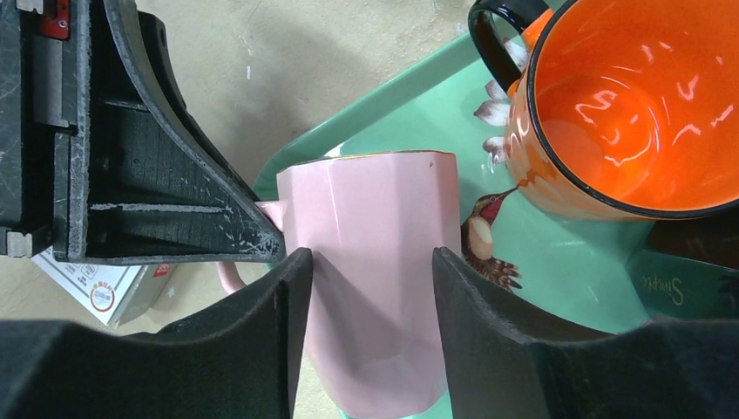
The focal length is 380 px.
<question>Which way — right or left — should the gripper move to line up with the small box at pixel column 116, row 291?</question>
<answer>Left</answer>
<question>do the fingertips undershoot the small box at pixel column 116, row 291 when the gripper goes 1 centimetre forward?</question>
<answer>Yes</answer>
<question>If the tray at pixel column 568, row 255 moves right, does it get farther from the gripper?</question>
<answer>Yes</answer>
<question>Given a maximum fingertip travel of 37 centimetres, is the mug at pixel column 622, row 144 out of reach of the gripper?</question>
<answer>No</answer>
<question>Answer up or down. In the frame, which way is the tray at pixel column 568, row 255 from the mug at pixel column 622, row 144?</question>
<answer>Down</answer>
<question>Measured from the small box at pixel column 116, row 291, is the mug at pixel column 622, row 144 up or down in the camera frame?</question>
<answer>Up</answer>
